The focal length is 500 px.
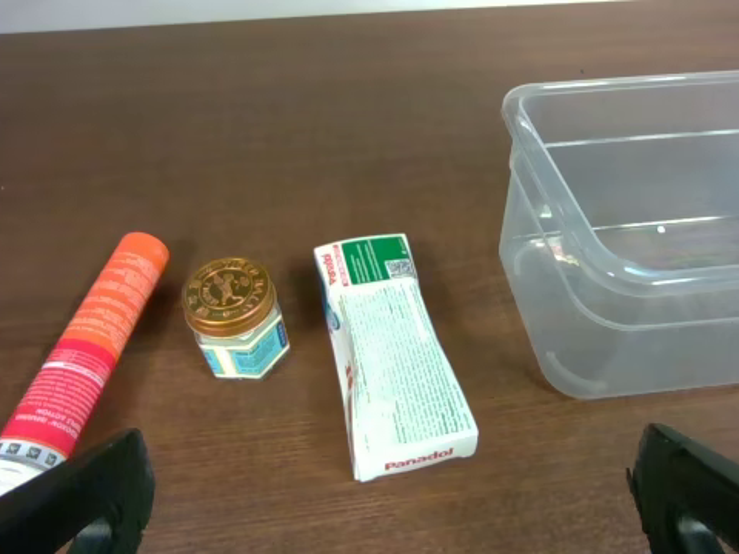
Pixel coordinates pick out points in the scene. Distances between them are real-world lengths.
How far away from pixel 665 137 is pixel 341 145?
22.4 centimetres

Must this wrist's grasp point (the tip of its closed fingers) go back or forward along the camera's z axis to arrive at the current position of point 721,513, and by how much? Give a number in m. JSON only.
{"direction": "back", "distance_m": 0.027}

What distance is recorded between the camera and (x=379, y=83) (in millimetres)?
452

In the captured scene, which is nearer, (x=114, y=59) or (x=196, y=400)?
(x=196, y=400)

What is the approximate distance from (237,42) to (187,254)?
0.305 m

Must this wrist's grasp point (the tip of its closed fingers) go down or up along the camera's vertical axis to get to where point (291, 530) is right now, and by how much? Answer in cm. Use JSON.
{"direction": "down", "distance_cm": 7.0}

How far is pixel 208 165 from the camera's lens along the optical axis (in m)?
0.377

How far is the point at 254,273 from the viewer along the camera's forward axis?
23.2 cm

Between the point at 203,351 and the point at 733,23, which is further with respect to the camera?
the point at 733,23

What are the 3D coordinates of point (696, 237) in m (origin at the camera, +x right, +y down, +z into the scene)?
(0.208, -0.025, 0.304)

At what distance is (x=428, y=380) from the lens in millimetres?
216

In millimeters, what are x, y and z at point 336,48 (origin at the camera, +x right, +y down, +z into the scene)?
(-33, -229, 502)

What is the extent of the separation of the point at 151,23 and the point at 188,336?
17.14 inches

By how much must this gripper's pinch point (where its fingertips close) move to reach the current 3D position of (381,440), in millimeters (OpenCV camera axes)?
(0, 32, 107)

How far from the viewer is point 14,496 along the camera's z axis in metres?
0.071

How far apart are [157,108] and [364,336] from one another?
0.319 metres

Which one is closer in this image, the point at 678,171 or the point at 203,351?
the point at 203,351

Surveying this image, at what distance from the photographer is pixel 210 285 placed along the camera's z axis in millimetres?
227

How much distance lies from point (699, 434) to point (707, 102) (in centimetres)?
16.8

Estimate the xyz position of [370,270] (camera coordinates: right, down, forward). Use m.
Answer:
(0.001, -0.004, 0.257)

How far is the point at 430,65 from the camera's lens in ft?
1.549

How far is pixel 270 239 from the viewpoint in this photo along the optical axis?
321 millimetres

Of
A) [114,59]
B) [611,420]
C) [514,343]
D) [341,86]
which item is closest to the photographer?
[611,420]

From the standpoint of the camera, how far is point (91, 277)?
0.306 metres

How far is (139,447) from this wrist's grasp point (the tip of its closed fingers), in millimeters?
47

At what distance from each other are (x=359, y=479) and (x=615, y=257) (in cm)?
13.3

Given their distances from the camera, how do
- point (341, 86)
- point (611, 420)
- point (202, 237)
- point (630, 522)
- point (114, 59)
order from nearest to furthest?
point (630, 522)
point (611, 420)
point (202, 237)
point (341, 86)
point (114, 59)
